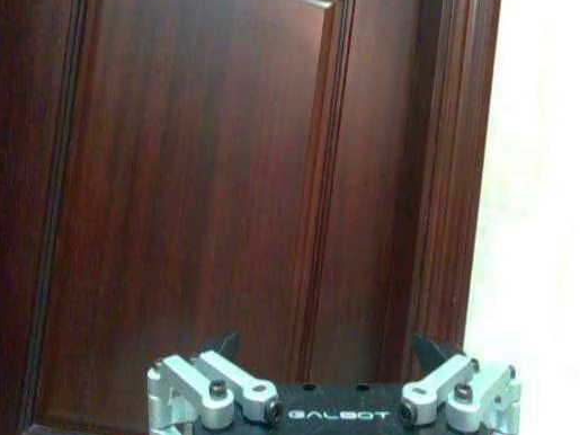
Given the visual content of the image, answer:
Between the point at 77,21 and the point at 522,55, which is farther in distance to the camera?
the point at 77,21

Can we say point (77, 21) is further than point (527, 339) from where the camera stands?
Yes

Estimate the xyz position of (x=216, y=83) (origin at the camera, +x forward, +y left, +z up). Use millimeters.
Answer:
(595, 117, 161)

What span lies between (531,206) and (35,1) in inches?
30.54

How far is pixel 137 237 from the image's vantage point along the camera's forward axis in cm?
58.7

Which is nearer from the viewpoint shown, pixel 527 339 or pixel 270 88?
pixel 527 339

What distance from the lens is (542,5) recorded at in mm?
510

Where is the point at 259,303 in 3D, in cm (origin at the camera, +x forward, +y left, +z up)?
(59.2, 4.8, -10.4)

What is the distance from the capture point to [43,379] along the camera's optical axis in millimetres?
581

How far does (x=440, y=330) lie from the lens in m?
0.480

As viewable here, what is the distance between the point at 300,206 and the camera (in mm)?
595

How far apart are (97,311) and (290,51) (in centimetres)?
43.5

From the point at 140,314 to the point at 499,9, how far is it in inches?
24.66

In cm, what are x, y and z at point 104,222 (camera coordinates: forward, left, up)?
(58.6, 29.0, -0.6)

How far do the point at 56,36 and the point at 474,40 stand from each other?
2.038 ft

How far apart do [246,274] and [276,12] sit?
1.060ft

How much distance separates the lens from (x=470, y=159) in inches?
18.91

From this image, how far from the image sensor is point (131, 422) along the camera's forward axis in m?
0.583

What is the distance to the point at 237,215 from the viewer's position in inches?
23.34

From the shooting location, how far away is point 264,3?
0.601m

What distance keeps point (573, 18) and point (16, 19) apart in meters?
0.836
